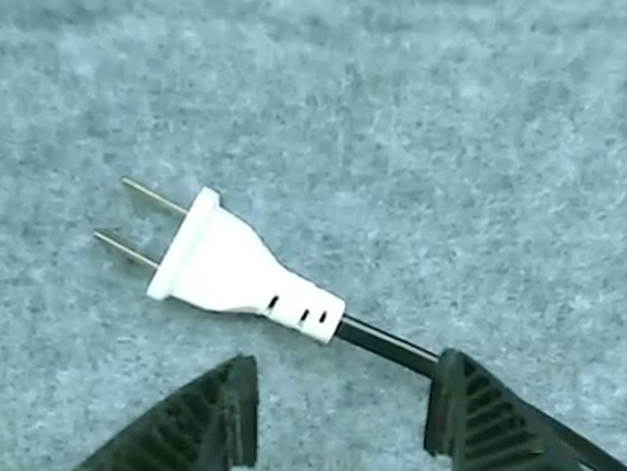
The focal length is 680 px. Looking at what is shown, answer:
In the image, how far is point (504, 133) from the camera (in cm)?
14.7

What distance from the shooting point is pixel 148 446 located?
0.322 ft

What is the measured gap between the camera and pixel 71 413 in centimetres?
15.3

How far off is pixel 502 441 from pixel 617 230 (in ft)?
0.246

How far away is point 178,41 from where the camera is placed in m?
0.136

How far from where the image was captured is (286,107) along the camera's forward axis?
0.141 metres

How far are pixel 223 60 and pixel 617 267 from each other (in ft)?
0.327

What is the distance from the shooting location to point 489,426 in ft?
0.340

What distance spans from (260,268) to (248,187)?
0.059 feet

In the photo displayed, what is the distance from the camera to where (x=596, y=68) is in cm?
14.5

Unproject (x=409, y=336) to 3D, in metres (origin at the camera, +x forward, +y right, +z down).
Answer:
(0.156, 0.022, 0.023)

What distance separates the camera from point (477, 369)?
11.9 cm

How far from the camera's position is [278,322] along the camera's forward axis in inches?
5.98

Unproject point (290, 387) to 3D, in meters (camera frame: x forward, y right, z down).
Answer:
(0.156, -0.005, 0.035)

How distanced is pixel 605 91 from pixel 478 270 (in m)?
0.047

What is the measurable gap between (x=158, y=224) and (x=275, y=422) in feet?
0.176

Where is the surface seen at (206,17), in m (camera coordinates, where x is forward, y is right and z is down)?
(0.135, -0.021, -0.043)

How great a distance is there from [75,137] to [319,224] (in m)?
0.054
